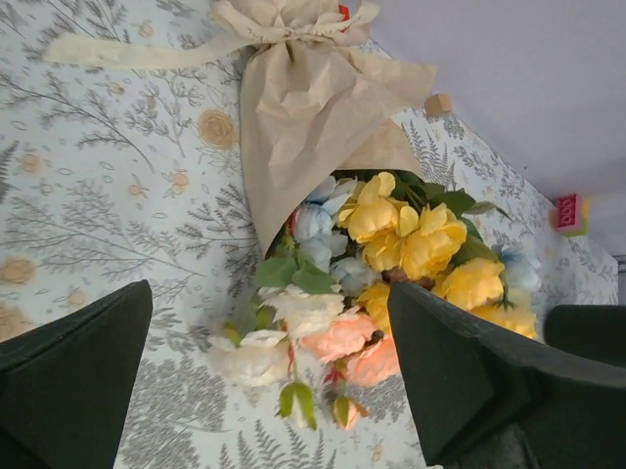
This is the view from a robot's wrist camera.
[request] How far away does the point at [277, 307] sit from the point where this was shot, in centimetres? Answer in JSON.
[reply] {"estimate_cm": 33.1}
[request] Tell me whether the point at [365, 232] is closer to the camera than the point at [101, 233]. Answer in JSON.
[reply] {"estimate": false}
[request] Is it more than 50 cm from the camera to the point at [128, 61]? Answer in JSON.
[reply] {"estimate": false}
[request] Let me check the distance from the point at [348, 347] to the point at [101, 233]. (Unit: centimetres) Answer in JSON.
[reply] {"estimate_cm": 23.4}
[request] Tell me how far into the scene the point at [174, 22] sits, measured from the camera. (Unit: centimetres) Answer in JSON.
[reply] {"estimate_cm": 38.8}
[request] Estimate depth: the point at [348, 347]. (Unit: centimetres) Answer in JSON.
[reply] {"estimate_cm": 38.4}
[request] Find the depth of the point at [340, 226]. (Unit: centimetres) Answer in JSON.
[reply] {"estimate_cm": 40.3}
